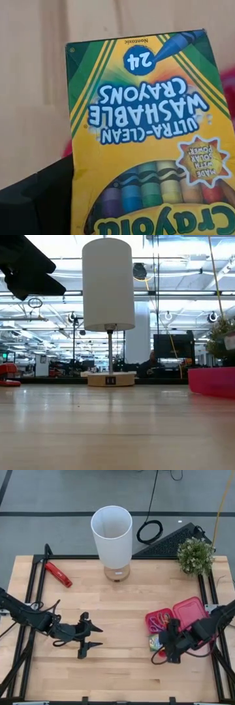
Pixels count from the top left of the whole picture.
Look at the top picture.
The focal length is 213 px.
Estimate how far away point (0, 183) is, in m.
0.178
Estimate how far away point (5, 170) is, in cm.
17.8
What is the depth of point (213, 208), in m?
0.075
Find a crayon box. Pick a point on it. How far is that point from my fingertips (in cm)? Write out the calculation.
Where the fingertips would meet: at (156, 154), depth ≈ 10.9 cm
Crayon box: at (154, 136), depth ≈ 8.6 cm
Forward = object depth − fingertip depth = 8.6 − 10.9 = -2.3 cm
Right of the fingertips ≈ -0.3 cm
Down from the fingertips ≈ -1.1 cm
Total distance = √(forward² + right² + down²) = √((-2.3)² + (-0.3)² + (-1.1)²) = 2.6 cm
